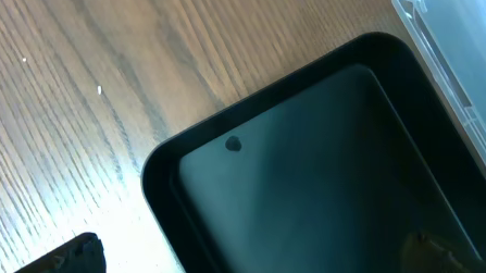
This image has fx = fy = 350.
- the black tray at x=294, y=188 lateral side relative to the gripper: Right
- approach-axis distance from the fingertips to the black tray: 0.137 m
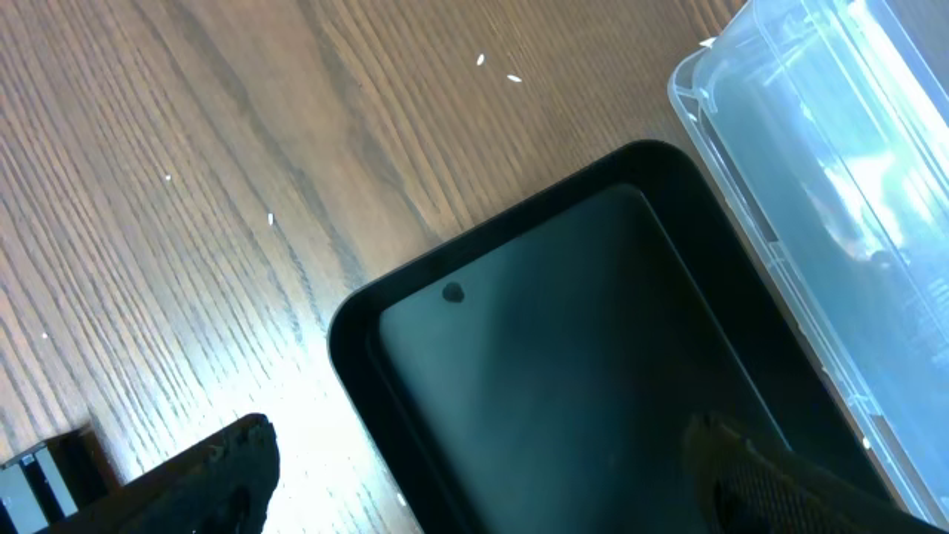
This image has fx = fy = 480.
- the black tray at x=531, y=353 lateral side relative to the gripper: Right
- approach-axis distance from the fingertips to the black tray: 0.136 m
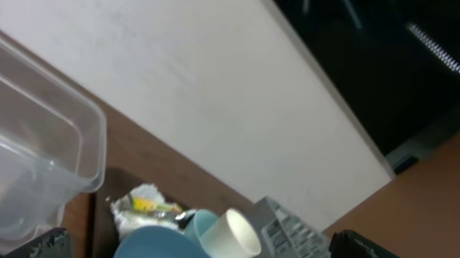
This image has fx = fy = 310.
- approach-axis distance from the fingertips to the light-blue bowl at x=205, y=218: 0.312 m
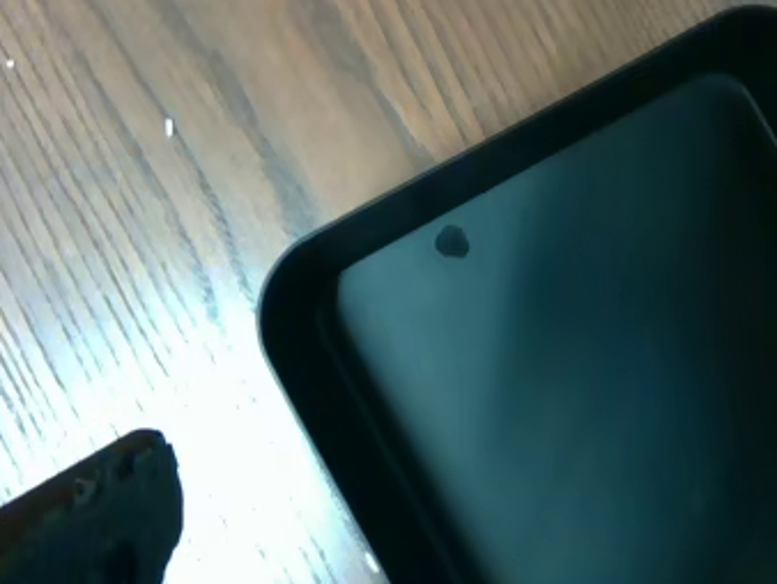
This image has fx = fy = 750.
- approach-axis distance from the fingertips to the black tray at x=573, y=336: 0.136 m
